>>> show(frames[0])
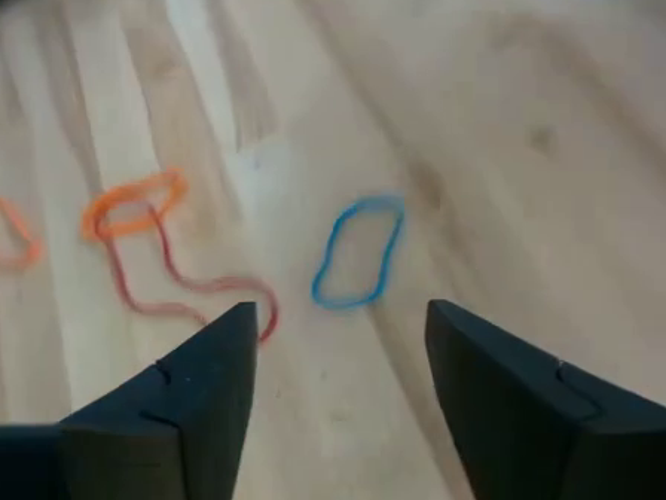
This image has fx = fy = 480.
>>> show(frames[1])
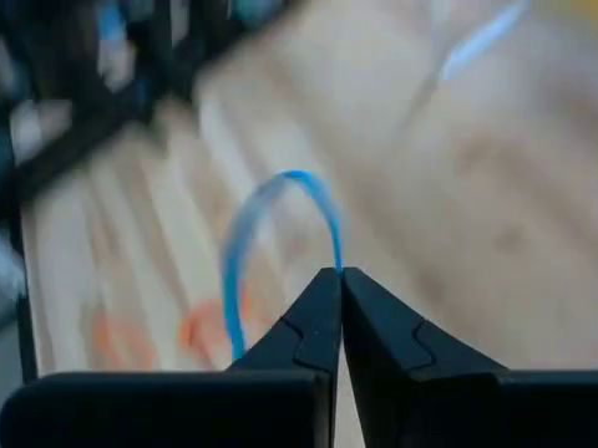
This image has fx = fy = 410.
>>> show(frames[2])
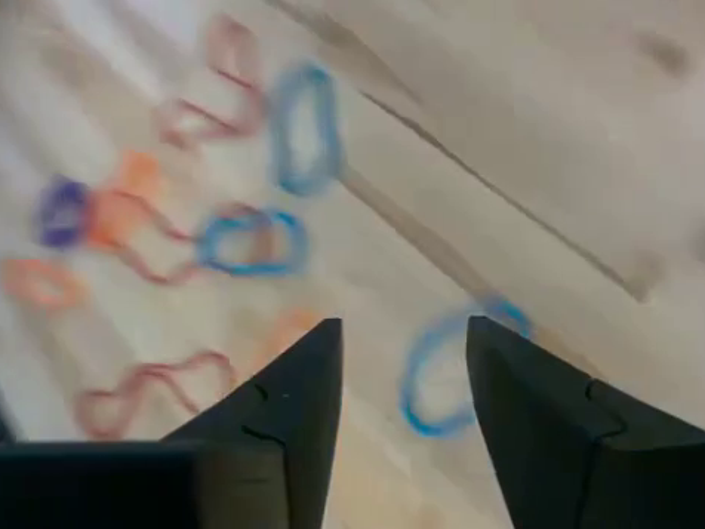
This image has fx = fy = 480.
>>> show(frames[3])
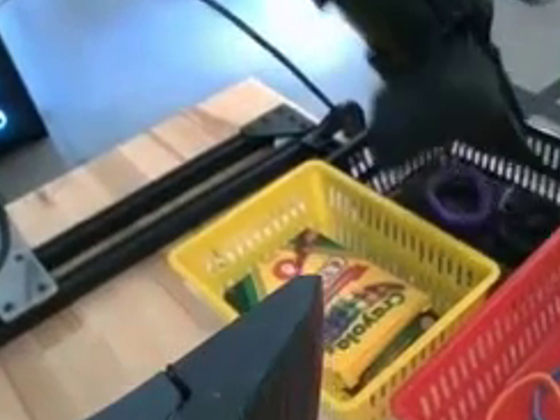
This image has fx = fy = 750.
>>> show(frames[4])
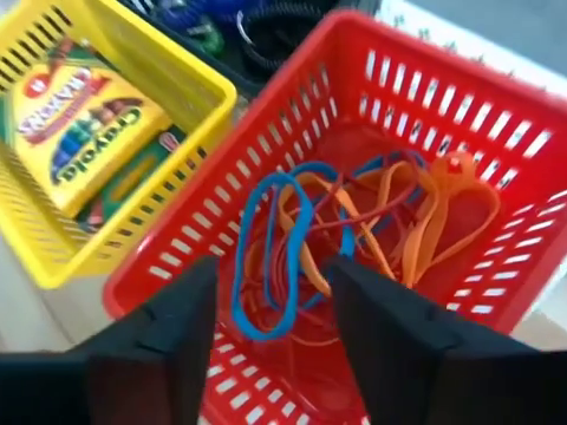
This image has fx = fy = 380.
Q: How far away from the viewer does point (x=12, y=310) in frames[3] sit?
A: 68.4 cm
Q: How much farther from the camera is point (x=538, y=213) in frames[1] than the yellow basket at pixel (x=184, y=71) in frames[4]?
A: 12.1 cm
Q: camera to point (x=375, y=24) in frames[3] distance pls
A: 36.0 cm
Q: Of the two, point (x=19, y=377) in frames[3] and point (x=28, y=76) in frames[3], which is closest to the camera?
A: point (x=19, y=377) in frames[3]
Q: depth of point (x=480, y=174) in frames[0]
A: 27.2 cm
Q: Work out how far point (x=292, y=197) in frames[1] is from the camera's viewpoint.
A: 38.2 cm
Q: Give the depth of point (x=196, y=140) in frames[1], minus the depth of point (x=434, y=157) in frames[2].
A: 22.6 cm
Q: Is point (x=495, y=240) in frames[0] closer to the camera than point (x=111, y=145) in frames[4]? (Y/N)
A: N
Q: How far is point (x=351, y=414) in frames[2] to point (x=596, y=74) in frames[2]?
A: 19.5 cm
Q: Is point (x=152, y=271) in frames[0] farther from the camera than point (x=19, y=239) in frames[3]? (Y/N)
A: N
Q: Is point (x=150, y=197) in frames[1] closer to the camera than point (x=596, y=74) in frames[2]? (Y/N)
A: N
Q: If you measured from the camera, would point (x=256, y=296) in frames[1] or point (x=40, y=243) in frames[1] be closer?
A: point (x=256, y=296) in frames[1]
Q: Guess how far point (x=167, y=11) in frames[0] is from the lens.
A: 37.9 cm
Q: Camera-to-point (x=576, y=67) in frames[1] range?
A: 31.9 cm
